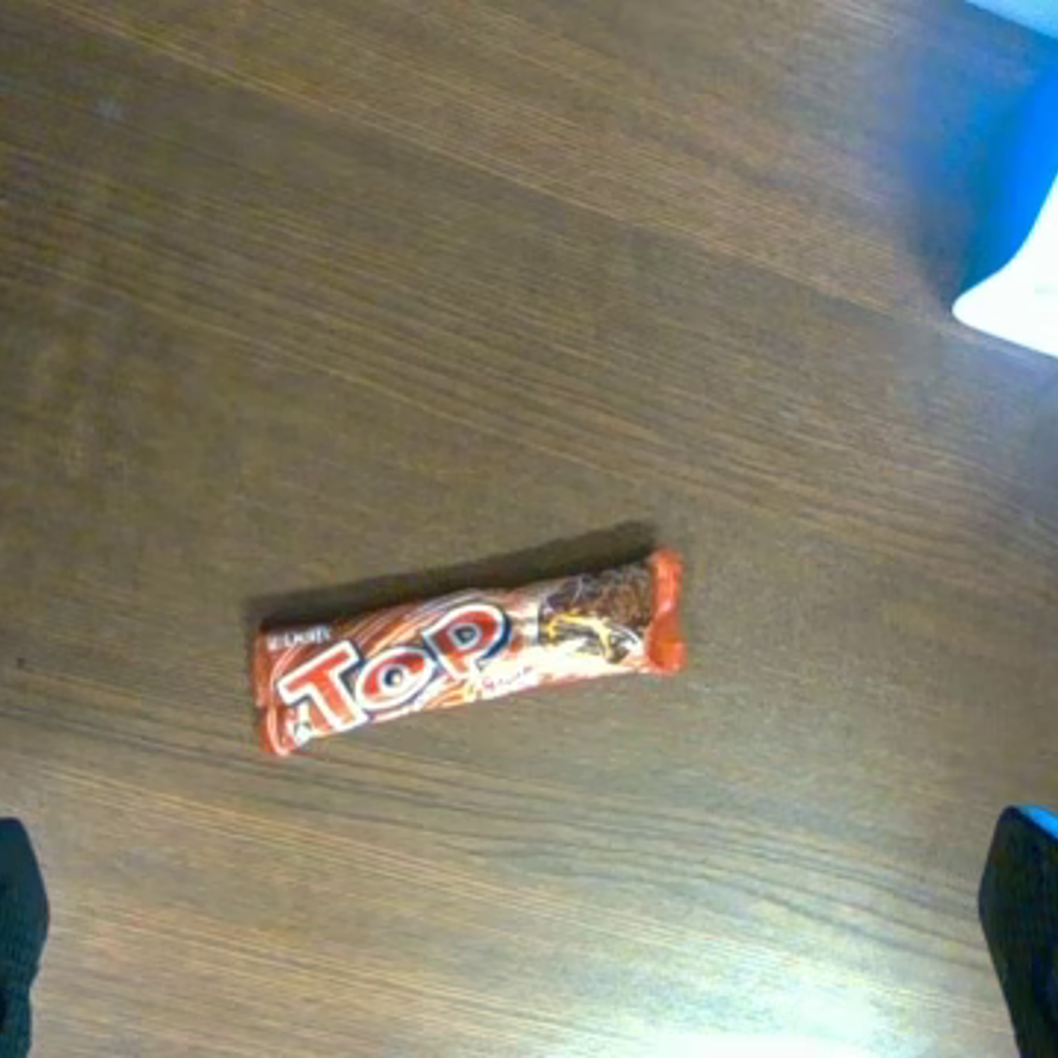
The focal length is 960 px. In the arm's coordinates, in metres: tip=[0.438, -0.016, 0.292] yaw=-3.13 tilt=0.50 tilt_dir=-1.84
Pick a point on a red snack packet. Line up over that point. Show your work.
Red snack packet: at (448, 650)
Going straight down, the gripper lands at: (407, 633)
Offset right in the picture ≈ 0.017 m
Offset up in the picture ≈ -0.007 m
Picture right, in the arm's axes = (cos(yaw), sin(yaw)) = (cos(-3.13), sin(-3.13)) = (-1.000, -0.012)
Picture up, in the arm's axes = (-sin(yaw), cos(yaw)) = (0.012, -1.000)
Move = offset right × picture right + offset up × picture up = 0.017 × (-1.000, -0.012) + (-0.007) × (0.012, -1.000) = (-0.017, 0.007) m
Goal = tip + move = (0.438, -0.016) + (-0.017, 0.007) = (0.421, -0.009) m
Distance to move = √((-0.017)² + 0.007²) = 0.018 m
Lined up already (within 0.02 m)? 0.018 < 0.02, so yes
